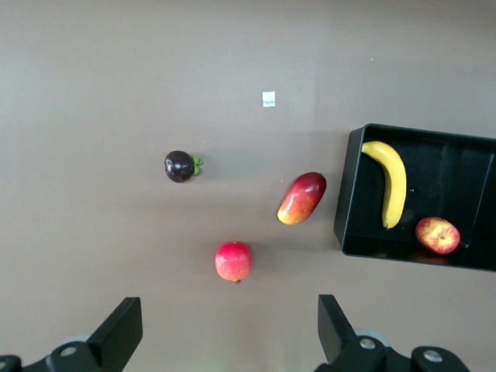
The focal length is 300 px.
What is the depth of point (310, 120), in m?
0.61
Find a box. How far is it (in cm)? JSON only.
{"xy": [450, 167], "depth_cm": 62.1}
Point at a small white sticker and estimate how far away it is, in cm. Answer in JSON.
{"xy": [267, 96], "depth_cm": 59.7}
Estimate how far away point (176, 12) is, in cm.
57.1
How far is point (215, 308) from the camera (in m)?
0.68
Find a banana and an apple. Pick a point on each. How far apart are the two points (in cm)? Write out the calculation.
Banana: at (377, 150), depth ≈ 57.7 cm
Apple: at (436, 232), depth ≈ 58.6 cm
Gap in the image plane ≈ 20.0 cm
Depth gap = 58.6 − 57.7 = 0.9 cm
Distance = √(gap in the image plane² + depth gap²) = √(20.0² + 0.9²) = 20.0 cm
